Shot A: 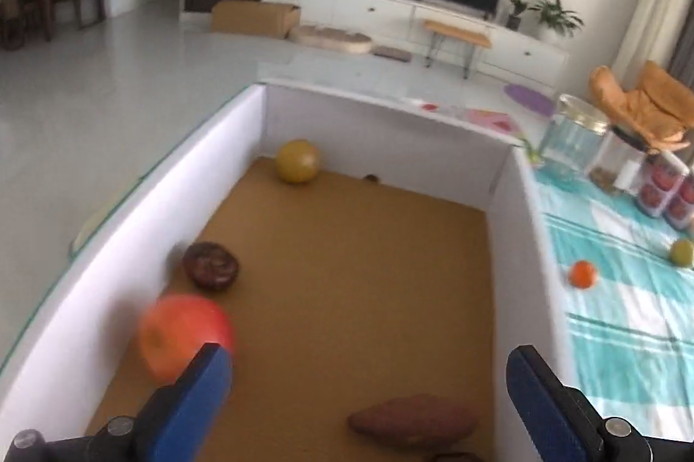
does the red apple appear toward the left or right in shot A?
left
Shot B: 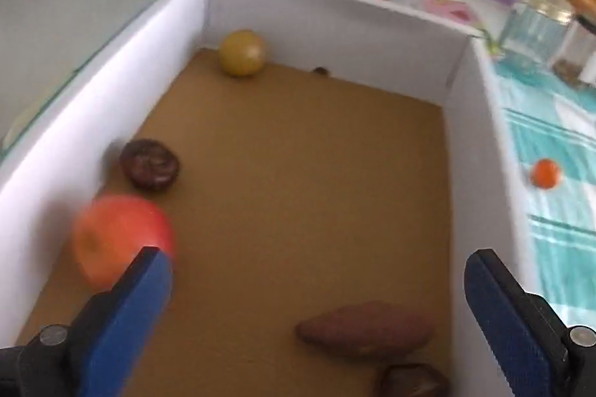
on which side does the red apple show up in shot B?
left
